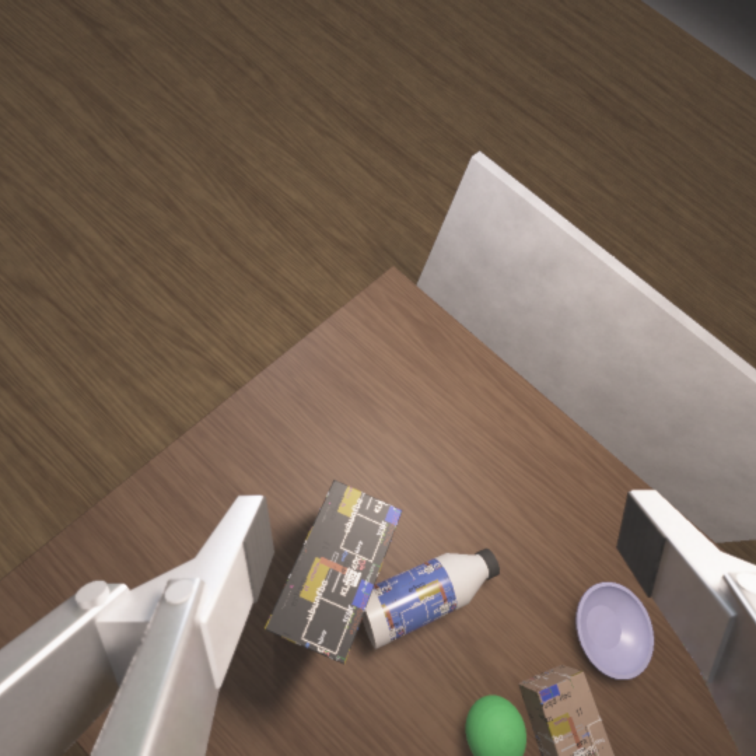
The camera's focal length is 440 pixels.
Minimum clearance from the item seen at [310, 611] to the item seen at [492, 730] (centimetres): 15.4
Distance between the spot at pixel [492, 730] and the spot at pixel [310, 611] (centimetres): 23.4
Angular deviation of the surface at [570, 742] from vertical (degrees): 90
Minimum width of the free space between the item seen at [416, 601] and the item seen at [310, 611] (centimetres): 0.9
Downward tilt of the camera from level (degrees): 64
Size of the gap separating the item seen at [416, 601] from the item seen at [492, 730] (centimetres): 8.1
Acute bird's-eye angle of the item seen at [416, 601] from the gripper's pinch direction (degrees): 21
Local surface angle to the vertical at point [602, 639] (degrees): 89
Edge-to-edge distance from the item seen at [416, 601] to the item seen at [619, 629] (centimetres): 10.0
